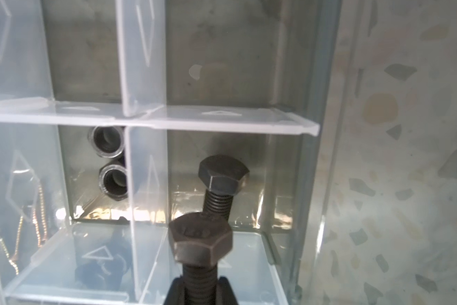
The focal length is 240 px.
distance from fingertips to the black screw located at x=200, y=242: 2.9cm
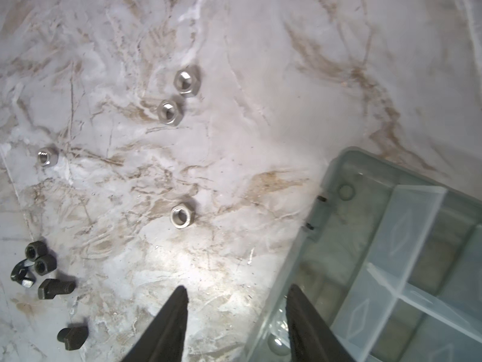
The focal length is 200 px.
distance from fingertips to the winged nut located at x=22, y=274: 34.1cm
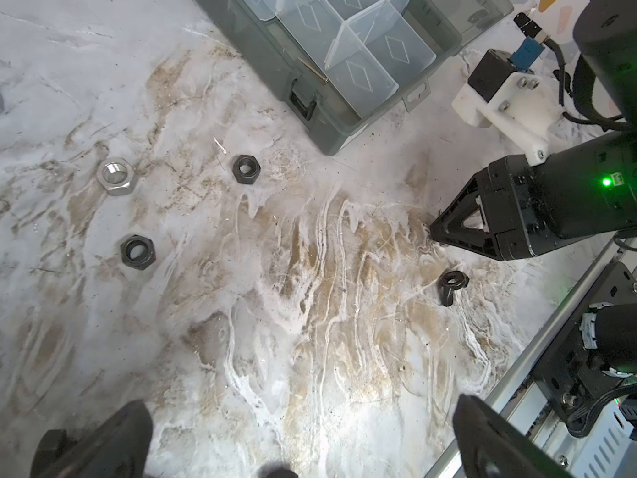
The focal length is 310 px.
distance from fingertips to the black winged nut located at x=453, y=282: 24.5cm
